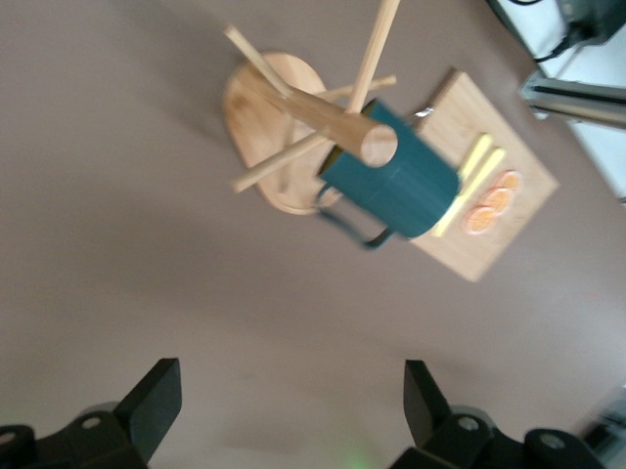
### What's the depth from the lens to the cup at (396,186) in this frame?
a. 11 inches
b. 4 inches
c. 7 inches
a

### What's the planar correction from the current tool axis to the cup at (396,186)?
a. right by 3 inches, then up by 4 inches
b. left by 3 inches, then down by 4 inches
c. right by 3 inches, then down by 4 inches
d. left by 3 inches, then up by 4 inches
a

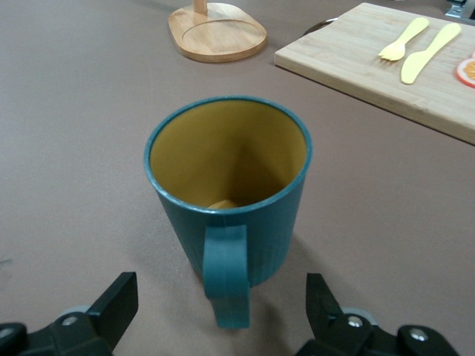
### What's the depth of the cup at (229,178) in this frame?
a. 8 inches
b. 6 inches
a

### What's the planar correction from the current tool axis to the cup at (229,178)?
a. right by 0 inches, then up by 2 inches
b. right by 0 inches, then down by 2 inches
a

